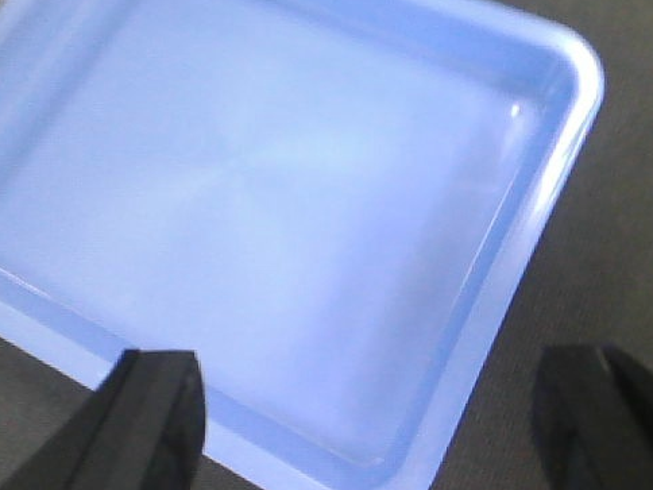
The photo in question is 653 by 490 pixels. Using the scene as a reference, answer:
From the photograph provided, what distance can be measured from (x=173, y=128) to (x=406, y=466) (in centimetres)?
23.3

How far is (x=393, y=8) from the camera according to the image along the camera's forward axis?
1.171 ft

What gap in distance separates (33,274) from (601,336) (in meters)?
0.30

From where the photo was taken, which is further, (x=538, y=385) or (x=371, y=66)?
(x=371, y=66)

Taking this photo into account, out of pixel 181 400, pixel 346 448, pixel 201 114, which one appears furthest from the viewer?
pixel 201 114

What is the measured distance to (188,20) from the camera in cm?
41.3

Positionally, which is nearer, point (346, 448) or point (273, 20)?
point (346, 448)

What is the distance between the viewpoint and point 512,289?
300 mm

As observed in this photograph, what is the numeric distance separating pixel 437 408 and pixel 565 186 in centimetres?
13.3

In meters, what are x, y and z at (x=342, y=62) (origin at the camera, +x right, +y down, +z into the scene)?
(0.009, -0.105, 0.378)

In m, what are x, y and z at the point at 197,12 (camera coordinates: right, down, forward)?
(-0.080, -0.144, 0.413)

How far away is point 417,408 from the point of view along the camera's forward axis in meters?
0.32

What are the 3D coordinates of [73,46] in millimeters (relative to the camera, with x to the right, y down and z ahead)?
(-154, -121, 413)

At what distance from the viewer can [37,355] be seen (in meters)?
0.33

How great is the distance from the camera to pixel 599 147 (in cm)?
33.4

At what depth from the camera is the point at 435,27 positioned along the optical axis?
1.155 ft

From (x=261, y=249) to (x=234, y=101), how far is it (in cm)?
9.3

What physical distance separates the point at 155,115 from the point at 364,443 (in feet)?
0.74

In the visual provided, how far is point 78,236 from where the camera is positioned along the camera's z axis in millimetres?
387

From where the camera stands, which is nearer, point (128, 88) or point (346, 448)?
point (346, 448)

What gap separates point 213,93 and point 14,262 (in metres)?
0.15

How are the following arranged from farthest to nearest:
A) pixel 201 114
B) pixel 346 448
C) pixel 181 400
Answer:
pixel 201 114 → pixel 346 448 → pixel 181 400

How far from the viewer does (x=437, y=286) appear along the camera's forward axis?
13.22 inches
